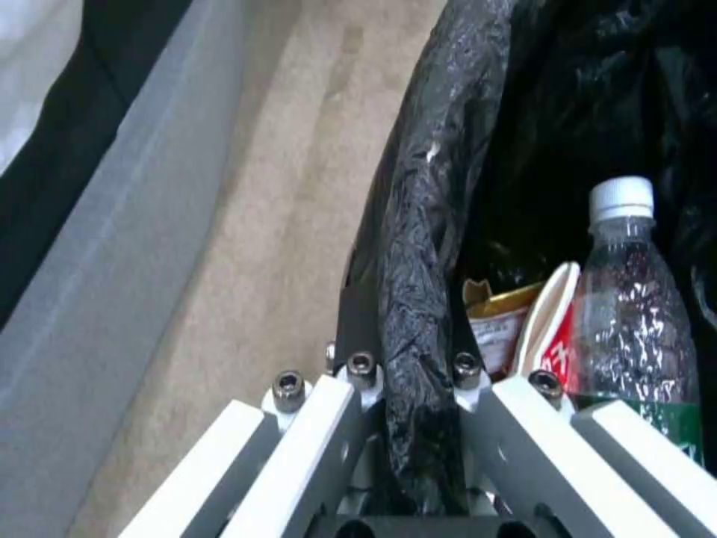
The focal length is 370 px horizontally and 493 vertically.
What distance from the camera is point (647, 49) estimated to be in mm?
166

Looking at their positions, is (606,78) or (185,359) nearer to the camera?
(606,78)

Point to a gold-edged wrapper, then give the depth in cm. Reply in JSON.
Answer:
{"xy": [496, 320], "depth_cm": 21.7}

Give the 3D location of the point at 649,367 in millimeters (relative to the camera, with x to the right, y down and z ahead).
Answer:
(140, 34, 176)

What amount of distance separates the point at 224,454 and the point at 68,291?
38.8cm

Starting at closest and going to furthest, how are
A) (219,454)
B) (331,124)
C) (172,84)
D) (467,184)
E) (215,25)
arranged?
(219,454), (467,184), (172,84), (215,25), (331,124)

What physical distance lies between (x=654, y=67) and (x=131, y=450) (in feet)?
1.879

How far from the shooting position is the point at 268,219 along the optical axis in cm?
60.7

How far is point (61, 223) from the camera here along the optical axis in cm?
37.1

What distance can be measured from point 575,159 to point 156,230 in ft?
1.543

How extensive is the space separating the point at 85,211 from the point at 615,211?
0.473 m

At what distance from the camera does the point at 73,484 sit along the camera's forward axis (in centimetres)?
41.5

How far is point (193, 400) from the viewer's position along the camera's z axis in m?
0.486

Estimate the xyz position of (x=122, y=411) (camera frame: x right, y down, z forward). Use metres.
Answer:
(-0.309, 0.133, 0.469)

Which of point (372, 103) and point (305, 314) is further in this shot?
point (372, 103)

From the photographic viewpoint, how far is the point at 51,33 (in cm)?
29.1

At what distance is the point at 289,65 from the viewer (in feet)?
2.533

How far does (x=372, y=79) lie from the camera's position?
74.6cm
